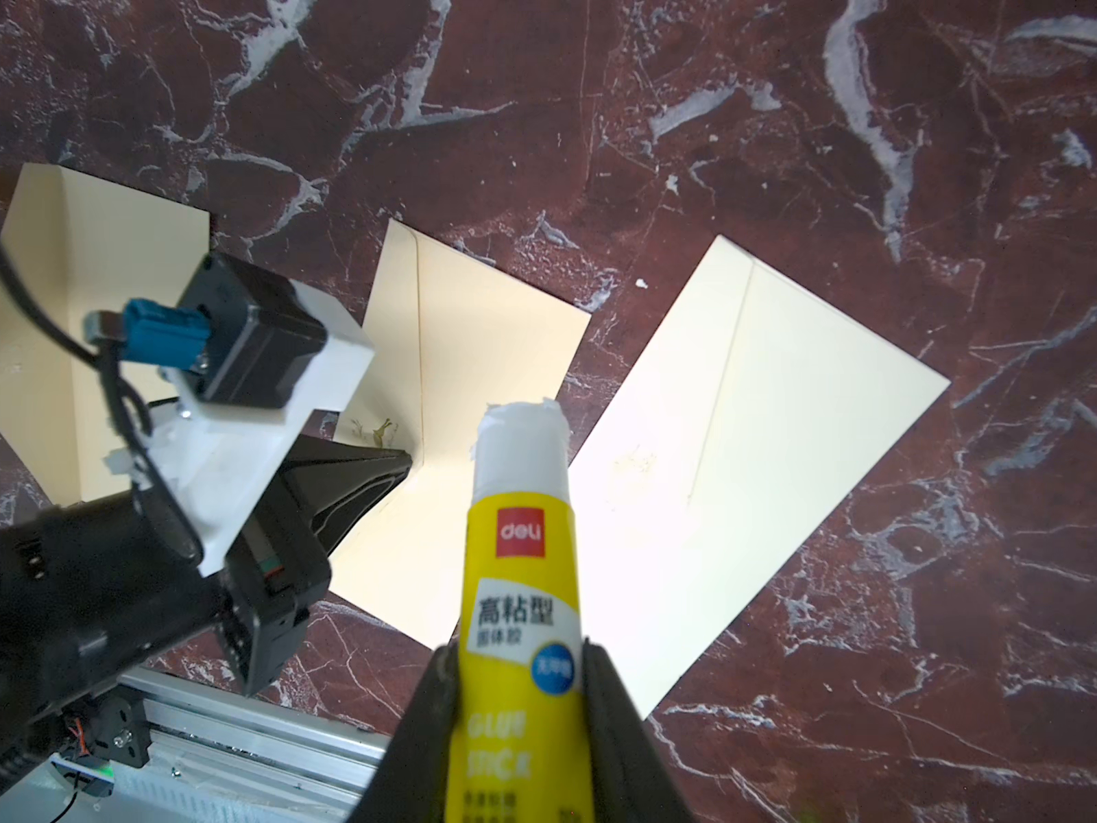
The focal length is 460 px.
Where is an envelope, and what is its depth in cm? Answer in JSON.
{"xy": [474, 338], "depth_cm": 23.9}
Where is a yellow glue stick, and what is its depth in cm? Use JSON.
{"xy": [520, 749], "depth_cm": 7.0}
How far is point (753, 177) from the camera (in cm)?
19.2
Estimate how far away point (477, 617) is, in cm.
8.7
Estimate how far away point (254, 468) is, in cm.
14.6
